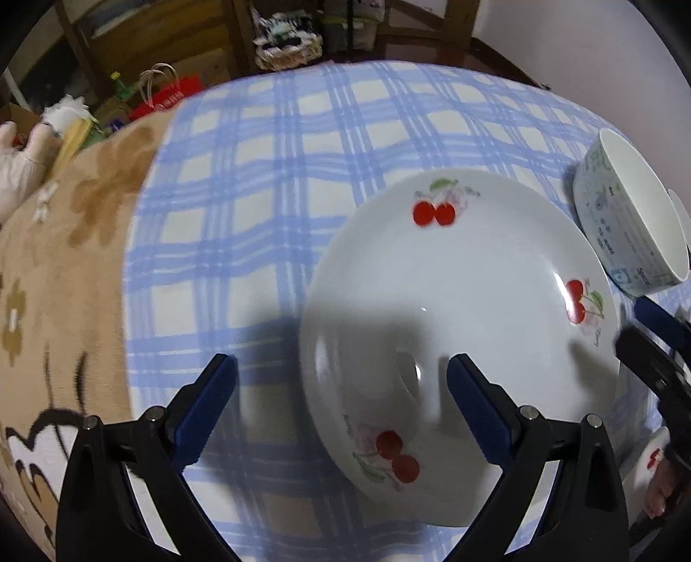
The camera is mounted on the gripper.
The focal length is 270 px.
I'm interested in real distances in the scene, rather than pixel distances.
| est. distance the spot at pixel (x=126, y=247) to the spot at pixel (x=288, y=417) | 150 mm. |
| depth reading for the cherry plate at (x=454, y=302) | 131 mm. |
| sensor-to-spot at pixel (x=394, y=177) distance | 158 mm. |
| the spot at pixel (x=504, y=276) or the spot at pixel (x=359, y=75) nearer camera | The spot at pixel (x=504, y=276). |
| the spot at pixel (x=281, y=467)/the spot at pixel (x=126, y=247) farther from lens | The spot at pixel (x=126, y=247). |
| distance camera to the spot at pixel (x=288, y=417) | 110 mm. |
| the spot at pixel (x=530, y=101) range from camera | 200 mm. |
